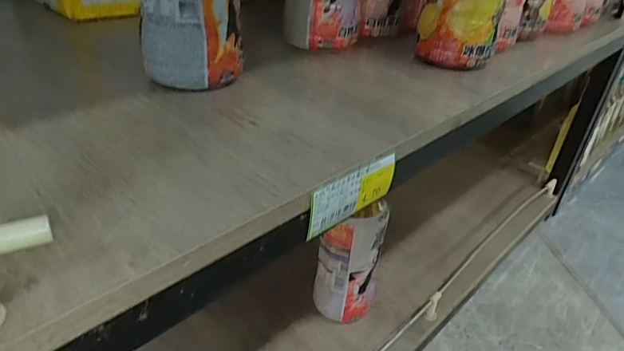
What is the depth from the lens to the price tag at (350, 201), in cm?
30.1
